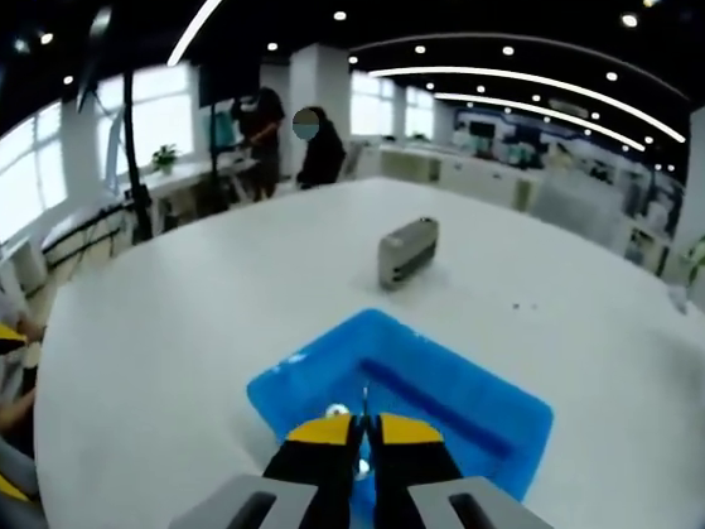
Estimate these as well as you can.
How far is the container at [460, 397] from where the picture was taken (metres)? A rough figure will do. 0.17
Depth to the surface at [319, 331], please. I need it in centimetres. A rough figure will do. 27
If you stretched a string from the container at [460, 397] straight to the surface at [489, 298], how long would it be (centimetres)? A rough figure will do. 19
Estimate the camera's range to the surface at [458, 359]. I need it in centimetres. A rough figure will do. 17
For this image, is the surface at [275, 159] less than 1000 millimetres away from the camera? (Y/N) N
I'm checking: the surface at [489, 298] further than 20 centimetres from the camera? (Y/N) Y
